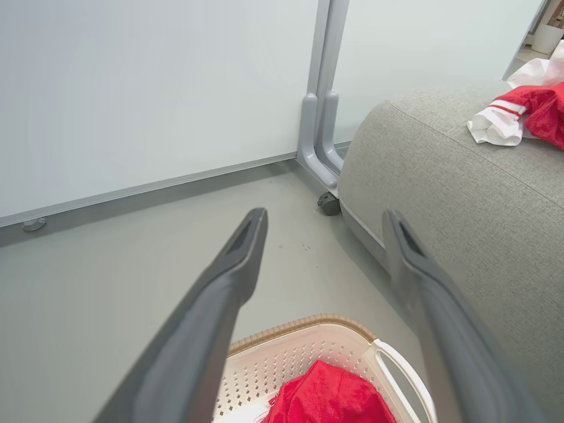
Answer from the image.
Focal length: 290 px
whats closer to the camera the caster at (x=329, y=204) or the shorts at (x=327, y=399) the shorts
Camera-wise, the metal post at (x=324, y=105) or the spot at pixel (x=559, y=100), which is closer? the spot at pixel (x=559, y=100)
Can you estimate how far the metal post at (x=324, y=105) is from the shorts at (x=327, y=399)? 62.4 cm
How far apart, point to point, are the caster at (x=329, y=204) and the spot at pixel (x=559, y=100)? 46.6 cm
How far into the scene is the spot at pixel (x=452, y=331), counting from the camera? 6.0 cm
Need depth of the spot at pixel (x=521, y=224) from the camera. 29.4 cm
